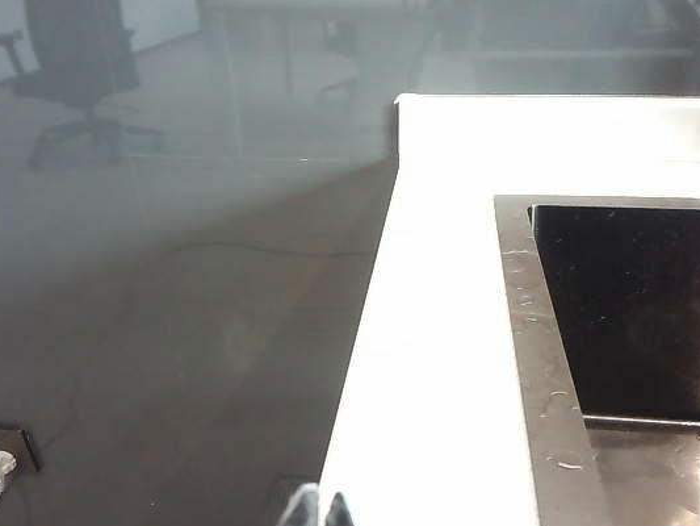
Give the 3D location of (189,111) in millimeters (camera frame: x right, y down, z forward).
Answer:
(-162, -154, 621)

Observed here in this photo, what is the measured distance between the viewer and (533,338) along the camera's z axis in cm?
29.6

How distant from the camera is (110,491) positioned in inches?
35.26

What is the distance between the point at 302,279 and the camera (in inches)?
27.26

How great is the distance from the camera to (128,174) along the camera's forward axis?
2.175ft

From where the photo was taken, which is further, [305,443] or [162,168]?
[305,443]

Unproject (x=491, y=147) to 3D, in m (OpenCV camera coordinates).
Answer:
(0.140, -0.113, 0.584)

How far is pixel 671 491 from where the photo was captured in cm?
46.7

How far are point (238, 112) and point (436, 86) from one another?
20.1cm

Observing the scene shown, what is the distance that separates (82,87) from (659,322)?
0.593 m

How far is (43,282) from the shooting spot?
0.742 meters

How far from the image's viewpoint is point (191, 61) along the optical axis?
0.598 metres

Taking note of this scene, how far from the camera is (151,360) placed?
0.776 m

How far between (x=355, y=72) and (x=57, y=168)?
345 mm

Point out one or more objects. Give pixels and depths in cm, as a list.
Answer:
- office chair (72,49): 60.9 cm
- wall socket (3,450): 88.7 cm
- sink (544,392): 25.7 cm

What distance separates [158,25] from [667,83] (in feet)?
1.591

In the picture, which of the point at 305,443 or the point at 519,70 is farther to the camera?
the point at 305,443
